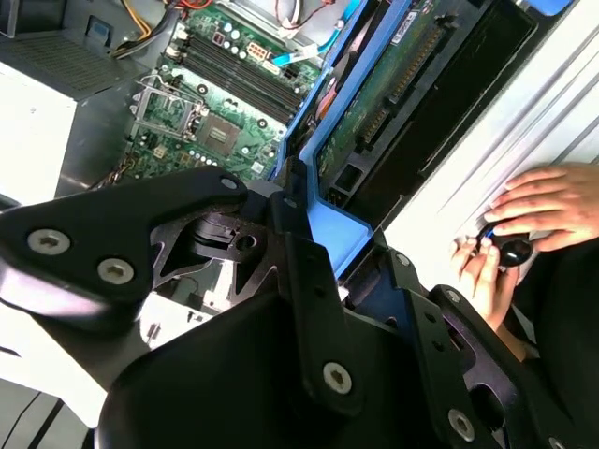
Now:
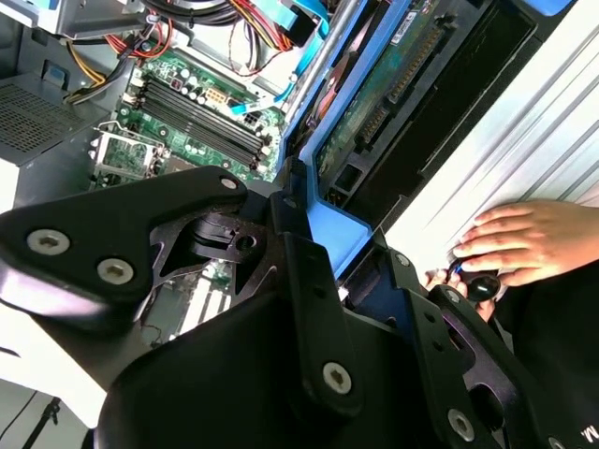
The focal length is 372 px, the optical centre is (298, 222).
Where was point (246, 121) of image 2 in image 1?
[286, 76]
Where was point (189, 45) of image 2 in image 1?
[231, 1]
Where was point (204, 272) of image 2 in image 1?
hidden
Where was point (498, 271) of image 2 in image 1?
[530, 236]
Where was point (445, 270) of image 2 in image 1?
[474, 238]
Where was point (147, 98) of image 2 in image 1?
[189, 53]
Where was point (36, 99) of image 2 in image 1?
[82, 50]
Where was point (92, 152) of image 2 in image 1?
[133, 107]
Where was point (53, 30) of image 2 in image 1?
out of view
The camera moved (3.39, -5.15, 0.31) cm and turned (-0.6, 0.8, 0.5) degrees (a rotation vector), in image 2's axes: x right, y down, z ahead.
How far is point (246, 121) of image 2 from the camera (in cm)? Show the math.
Same point in image 1: (286, 76)
Lens distortion: small
Without the rotation = (286, 76) rotated by (0.6, -0.8, -0.5) degrees = (279, 72)
Disparity in y = 72 - 121 = -49 px
Pixels from centre = 72 - 222 = -150 px
Depth = (focal length * move down - pixels from centre * move ahead) / disparity = (372 * (-5.15) - (-150) * 0.31) / (-49) = (-1915.8 - (-46.5)) / (-49) = -1869.3 / (-49) = 38.1 cm
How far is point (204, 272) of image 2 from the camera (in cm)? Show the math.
Same point in image 1: hidden, so can't triangulate
Depth: about 50.1 cm
